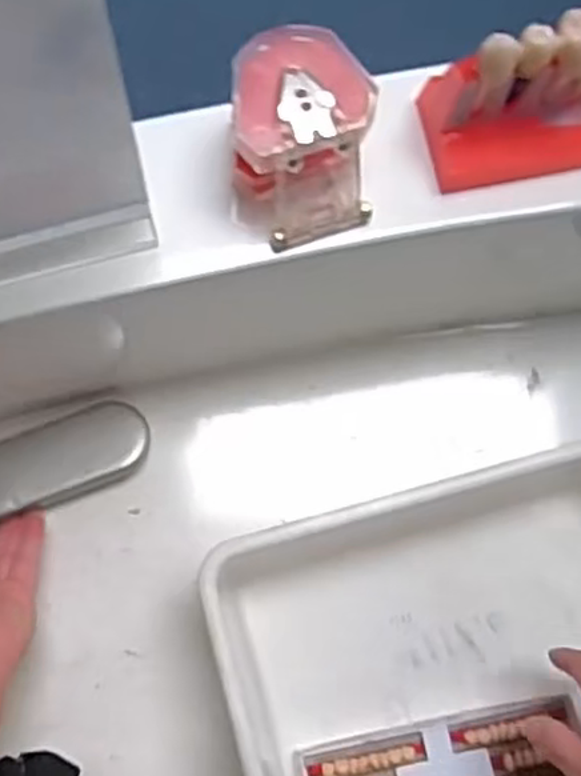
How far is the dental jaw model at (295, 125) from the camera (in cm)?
44.7
